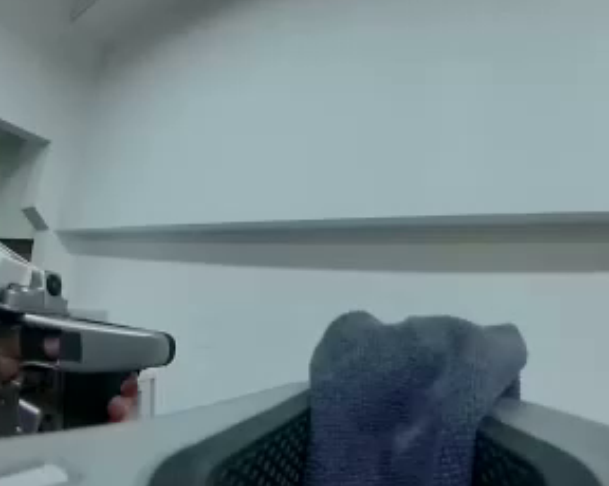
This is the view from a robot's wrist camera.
Which sits in front relative to the camera, point [409, 258] or point [263, 9]? point [409, 258]
Let me know the depth of point [278, 184]. Answer in inches. around 47.1 inches
Pick the nearer of point [218, 260] and point [470, 81]. point [470, 81]
Point [218, 260] to point [263, 9], how far? Answer in inches. around 51.9 inches
What's the camera depth reading for point [339, 83]? Answer in inches. around 45.0 inches
What depth does the camera see point [212, 294] at? Answer in inches. around 58.3 inches
What is the true 3D distance from point [470, 81] to point [212, 294]? Answer in inches. around 53.7 inches
what is distance between point [339, 83] and point [278, 184]
Answer in inches. around 17.9 inches
